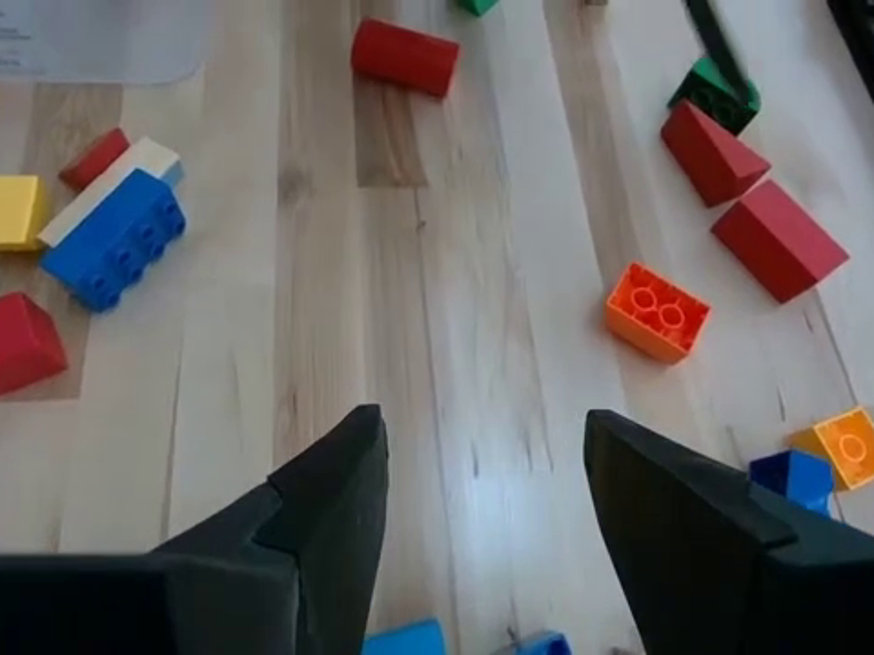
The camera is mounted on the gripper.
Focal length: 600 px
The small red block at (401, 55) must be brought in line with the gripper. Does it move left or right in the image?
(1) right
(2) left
1
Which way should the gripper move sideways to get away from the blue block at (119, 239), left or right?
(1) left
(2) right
2
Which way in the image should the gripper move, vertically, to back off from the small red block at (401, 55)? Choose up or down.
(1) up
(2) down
2
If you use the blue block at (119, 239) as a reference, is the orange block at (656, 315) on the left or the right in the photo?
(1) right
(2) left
1
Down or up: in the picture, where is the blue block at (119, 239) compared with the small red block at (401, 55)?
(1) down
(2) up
1
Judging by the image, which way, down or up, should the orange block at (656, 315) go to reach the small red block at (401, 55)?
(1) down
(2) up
2
